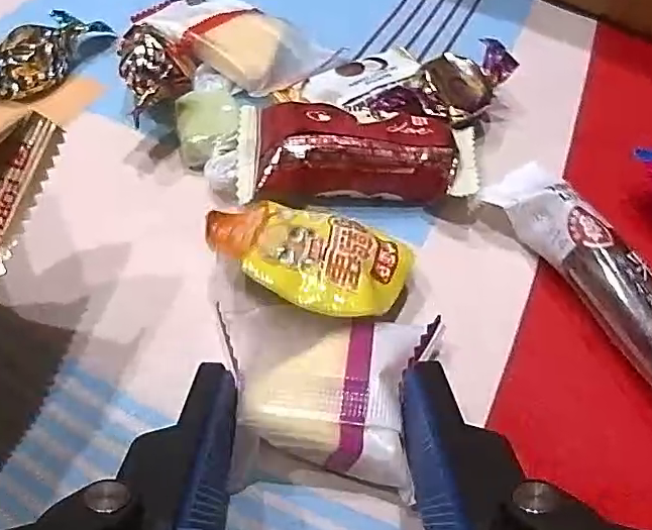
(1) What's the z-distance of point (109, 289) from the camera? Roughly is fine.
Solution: 14 centimeters
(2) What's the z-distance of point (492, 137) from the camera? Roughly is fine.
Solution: 19 centimeters
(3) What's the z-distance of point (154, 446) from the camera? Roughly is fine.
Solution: 9 centimeters
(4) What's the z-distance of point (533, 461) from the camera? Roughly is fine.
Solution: 13 centimeters
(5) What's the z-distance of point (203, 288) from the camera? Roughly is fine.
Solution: 15 centimeters
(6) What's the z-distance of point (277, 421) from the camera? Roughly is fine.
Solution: 12 centimeters
